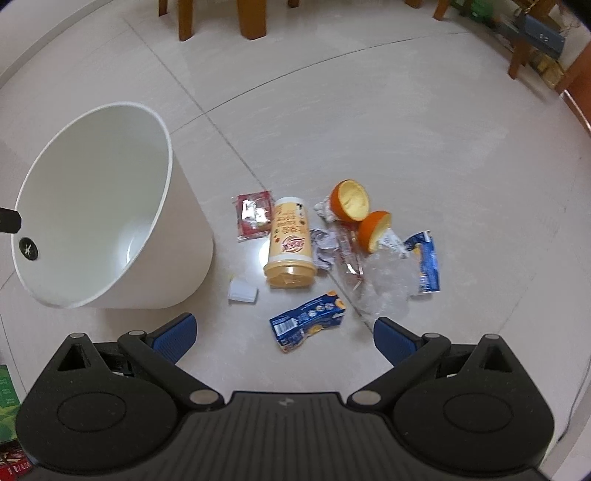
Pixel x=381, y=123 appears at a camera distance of 56 centimeters.
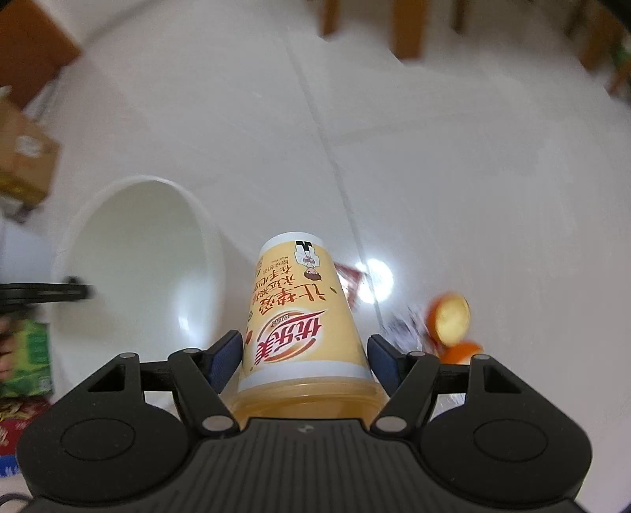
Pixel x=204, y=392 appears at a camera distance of 7 centimeters.
